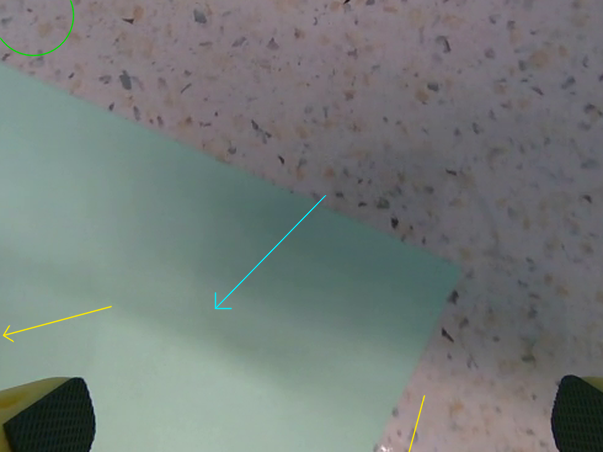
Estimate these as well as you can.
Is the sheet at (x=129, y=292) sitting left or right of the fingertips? left
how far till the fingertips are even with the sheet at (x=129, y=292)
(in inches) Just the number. 1.7
